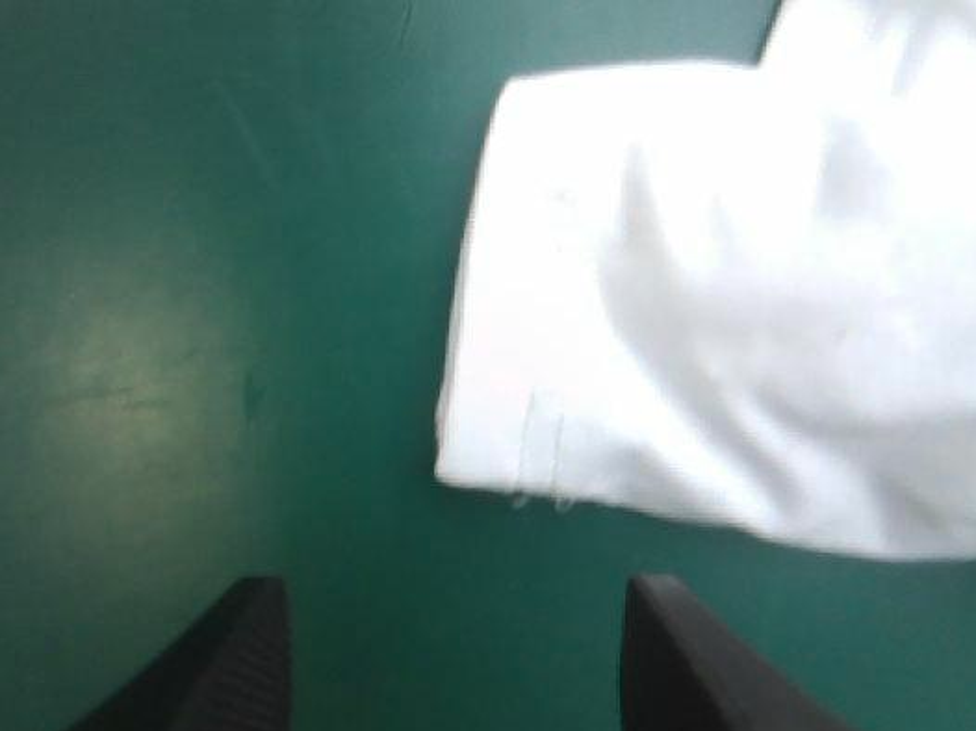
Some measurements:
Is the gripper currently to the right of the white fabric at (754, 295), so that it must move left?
nope
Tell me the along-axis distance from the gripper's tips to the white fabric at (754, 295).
roughly 5.1 centimeters
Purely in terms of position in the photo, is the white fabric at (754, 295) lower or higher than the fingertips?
higher
